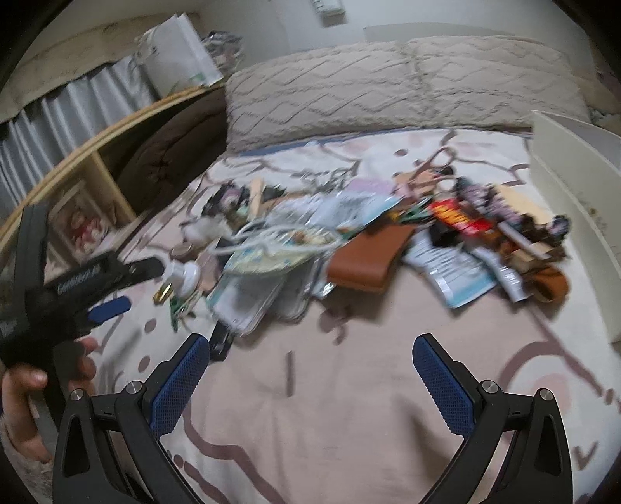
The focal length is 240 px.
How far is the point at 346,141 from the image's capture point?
0.456 meters

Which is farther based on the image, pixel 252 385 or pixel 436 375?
pixel 252 385

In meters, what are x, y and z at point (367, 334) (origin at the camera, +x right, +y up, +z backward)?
(0.042, -0.052, -0.175)

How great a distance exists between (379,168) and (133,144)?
0.756 m

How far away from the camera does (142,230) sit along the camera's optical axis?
51.8 cm

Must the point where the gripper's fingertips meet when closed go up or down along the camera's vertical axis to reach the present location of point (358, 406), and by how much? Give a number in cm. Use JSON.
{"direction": "down", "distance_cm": 5.6}

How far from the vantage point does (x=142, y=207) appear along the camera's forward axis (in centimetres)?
53.4

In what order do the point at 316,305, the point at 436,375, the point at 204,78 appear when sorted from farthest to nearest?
the point at 204,78 > the point at 316,305 > the point at 436,375

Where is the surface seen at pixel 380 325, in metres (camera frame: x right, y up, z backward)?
(0.053, -0.046, -0.177)

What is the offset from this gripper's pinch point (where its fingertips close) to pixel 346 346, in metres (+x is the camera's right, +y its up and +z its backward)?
(0.024, -0.024, -0.044)

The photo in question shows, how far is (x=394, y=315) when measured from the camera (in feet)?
0.590

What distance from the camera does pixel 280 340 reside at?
195 millimetres

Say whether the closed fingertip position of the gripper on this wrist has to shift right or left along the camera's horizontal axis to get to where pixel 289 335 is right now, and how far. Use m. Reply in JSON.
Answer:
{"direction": "left", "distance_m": 0.021}

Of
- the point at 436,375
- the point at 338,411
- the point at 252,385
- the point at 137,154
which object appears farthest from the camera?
the point at 137,154

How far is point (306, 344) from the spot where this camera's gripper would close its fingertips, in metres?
0.061

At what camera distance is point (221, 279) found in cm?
26.0

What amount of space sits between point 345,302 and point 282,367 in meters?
0.076

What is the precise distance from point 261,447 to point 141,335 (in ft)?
0.679

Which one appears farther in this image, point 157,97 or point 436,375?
point 157,97

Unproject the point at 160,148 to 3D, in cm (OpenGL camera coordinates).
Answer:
(-41.3, 32.2, -49.5)

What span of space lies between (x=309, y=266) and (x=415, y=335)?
0.355 ft

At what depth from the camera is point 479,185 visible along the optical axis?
0.213 metres

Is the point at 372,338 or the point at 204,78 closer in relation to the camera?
the point at 372,338

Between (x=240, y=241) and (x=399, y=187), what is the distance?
0.208 meters

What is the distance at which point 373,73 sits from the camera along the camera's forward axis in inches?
20.46

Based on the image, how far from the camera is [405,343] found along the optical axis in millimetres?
160

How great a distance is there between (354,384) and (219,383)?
11.3cm
